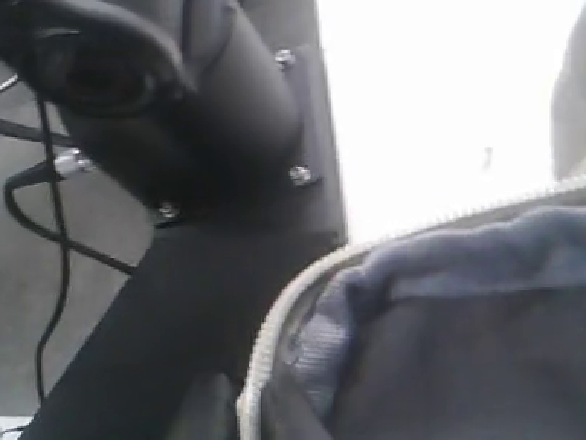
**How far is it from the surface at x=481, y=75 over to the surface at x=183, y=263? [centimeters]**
About 16.8 cm apart.

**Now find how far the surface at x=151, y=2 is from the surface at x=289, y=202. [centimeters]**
Best guess: 12.7 cm.

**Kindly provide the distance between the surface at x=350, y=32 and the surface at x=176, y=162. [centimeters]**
roughly 13.8 cm

